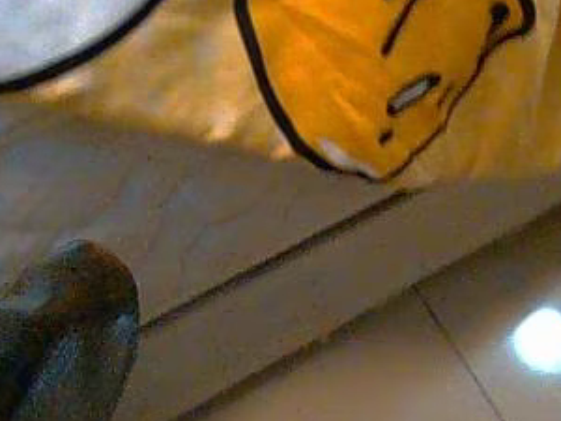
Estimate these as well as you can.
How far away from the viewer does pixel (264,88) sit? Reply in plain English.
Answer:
Looks like 29.6 cm.
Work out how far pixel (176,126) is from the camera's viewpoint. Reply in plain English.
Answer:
Around 29.5 cm.
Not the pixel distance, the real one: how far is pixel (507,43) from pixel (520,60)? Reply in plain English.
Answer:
Roughly 1.8 cm.
